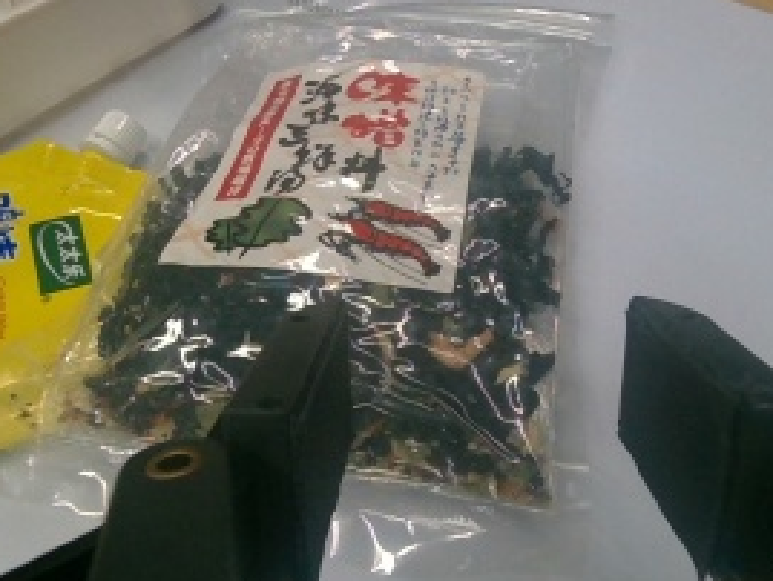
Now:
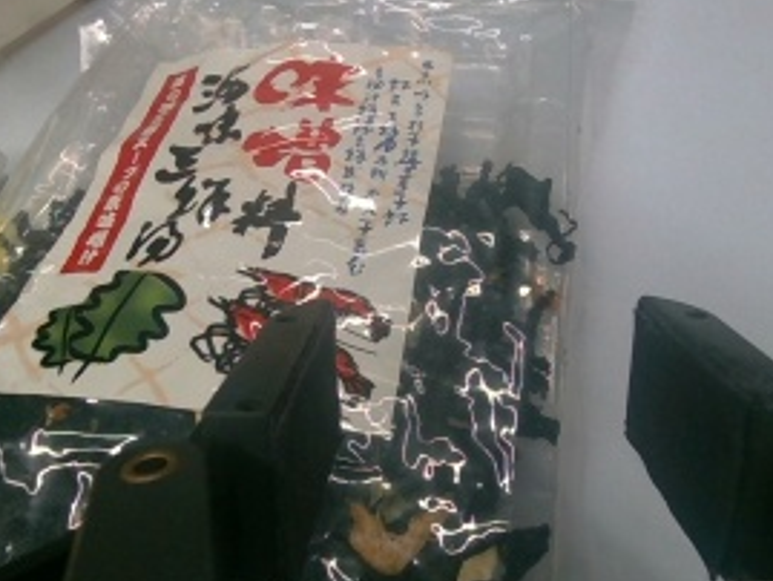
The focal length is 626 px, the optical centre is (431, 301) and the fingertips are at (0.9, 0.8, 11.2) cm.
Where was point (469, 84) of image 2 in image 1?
[495, 95]
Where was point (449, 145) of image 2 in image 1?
[483, 131]
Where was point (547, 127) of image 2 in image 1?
[551, 123]
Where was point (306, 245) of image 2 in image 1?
[391, 184]
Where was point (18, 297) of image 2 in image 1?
[187, 214]
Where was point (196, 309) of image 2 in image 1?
[320, 219]
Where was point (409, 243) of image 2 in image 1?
[460, 185]
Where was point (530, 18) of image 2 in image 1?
[538, 53]
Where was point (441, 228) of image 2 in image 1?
[480, 183]
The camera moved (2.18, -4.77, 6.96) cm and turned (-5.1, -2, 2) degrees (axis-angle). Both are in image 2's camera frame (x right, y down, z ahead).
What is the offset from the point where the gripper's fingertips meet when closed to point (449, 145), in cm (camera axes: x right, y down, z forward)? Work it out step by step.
Match in image 1: (483, 131)
Lens distortion: small
Without the rotation = (483, 131) rotated by (5.1, 2, -2) degrees = (500, 67)
Shift in y = 67 - 145 = -78 px
Pixels from centre = 67 - 301 = -234 px
Depth = (focal length * move down - pixels from centre * move ahead) / shift = (626 * (-4.77) - (-234) * 6.96) / (-78) = (-2986.02 - (-1628.64)) / (-78) = -1357.38 / (-78) = 17.4 cm
Right of the camera = (x - centre x) * depth / focal length = (449 - 431) * 17.4 / 626 = 0.5 cm
Down from the camera = (y - centre y) * depth / focal length = (145 - 301) * 17.4 / 626 = -4.3 cm
From the fingertips = (right, down, depth) - fingertips = (0.5, -4.3, 17.4) - (0.9, 0.8, 11.2) = (-0.4, -5.1, 6.2) cm
Is that point where the fingertips would close? no
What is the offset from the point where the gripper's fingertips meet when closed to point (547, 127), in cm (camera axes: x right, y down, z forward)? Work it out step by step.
Match in image 1: (551, 123)
Lens distortion: small
Without the rotation = (551, 123) rotated by (5.1, 2, -2) degrees = (570, 55)
Shift in y = 55 - 127 = -72 px
Pixels from centre = 55 - 301 = -246 px
Depth = (focal length * move down - pixels from centre * move ahead) / shift = (626 * (-4.77) - (-246) * 6.96) / (-72) = (-2986.02 - (-1712.16)) / (-72) = -1273.86 / (-72) = 17.7 cm
Right of the camera = (x - centre x) * depth / focal length = (547 - 431) * 17.7 / 626 = 3.3 cm
Down from the camera = (y - centre y) * depth / focal length = (127 - 301) * 17.7 / 626 = -4.9 cm
From the fingertips = (right, down, depth) - fingertips = (3.3, -4.9, 17.7) - (0.9, 0.8, 11.2) = (2.4, -5.7, 6.5) cm
Is that point where the fingertips would close? no
